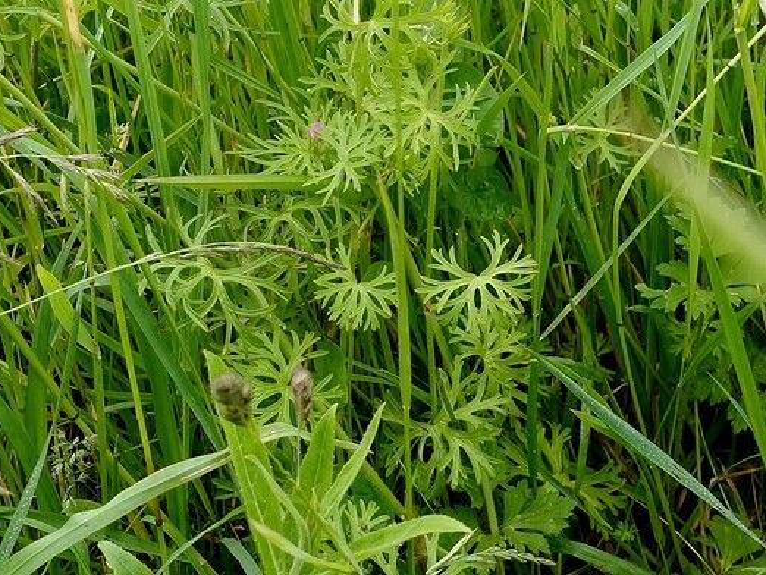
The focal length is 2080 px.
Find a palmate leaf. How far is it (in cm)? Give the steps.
Pixel: (480, 286)
Edge pixels: (424, 299), (536, 270)
Apparent span = √((536 − 424)² + (299 − 270)²) = 116 px
Real span ≈ 4.3 cm
Depth = focal length × real span / apparent span = 2080 × 4.3 / 116 = 77.1 cm
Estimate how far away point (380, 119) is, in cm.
75.3
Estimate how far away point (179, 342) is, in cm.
76.9
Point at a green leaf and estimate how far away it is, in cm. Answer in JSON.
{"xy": [21, 509], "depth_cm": 74.2}
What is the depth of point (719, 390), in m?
0.810
